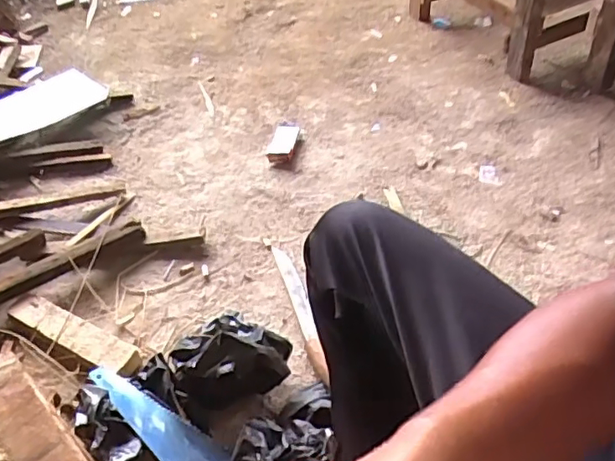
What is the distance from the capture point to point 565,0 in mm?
1881

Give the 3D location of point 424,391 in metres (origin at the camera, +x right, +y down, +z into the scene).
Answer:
(0.105, 0.146, 0.528)

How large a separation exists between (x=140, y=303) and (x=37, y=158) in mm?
506

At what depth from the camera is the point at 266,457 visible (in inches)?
27.66

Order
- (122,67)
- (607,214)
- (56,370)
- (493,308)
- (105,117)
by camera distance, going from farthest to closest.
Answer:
1. (122,67)
2. (105,117)
3. (607,214)
4. (56,370)
5. (493,308)

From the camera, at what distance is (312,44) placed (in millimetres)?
1691

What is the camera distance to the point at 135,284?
3.338 feet

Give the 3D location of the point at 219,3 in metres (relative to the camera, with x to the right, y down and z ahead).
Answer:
(-0.296, -0.760, 1.902)

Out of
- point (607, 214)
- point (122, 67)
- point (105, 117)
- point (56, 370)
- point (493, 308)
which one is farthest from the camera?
point (122, 67)

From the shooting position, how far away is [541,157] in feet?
4.187

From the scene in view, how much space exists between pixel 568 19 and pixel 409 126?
1.605 feet

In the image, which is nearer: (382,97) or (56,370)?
(56,370)

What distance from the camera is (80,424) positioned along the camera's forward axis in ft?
2.644

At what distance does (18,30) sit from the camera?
1.728 metres

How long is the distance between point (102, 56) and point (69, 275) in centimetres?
86.5

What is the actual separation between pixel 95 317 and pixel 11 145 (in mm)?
558

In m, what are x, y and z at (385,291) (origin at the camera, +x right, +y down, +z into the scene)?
(0.075, 0.058, 0.558)

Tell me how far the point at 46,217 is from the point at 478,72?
3.667 ft

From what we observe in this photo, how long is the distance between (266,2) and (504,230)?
118.5 cm

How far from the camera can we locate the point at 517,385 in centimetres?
31.7

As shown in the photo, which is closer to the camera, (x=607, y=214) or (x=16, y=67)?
(x=607, y=214)

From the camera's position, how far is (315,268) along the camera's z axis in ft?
1.977
